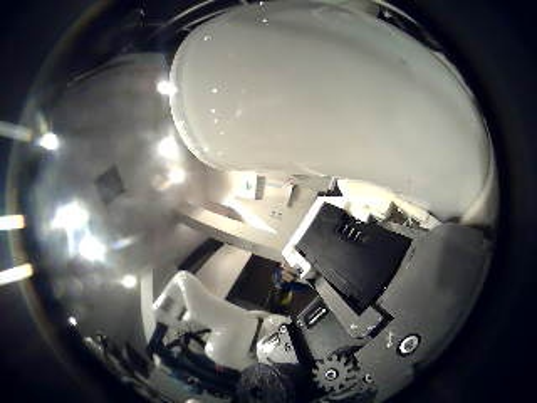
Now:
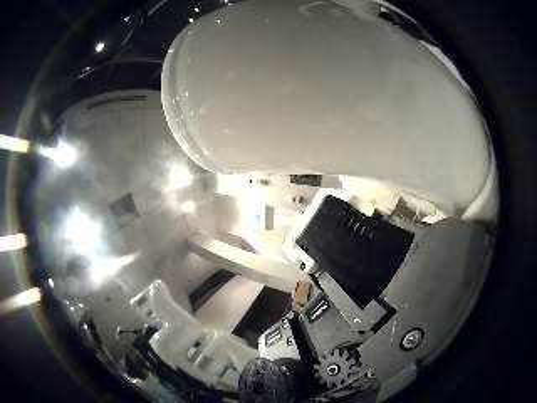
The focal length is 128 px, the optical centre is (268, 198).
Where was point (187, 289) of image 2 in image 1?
[176, 261]
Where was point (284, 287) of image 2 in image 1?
[271, 257]
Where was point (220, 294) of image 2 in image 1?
[208, 267]
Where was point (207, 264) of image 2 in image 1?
[195, 234]
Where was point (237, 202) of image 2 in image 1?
[227, 171]
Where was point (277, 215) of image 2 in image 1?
[268, 186]
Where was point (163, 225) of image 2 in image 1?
[150, 197]
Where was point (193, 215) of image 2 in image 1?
[181, 185]
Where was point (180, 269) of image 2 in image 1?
[168, 241]
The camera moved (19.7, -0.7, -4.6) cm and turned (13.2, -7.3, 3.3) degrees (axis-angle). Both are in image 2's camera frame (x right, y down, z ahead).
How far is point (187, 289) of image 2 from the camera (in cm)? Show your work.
Same point in image 1: (176, 261)
Lens distortion: too large to triangulate
Depth ~ 311.2 cm
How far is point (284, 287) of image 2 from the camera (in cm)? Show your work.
Same point in image 1: (271, 257)
Lens distortion: too large to triangulate
Depth ~ 240.5 cm
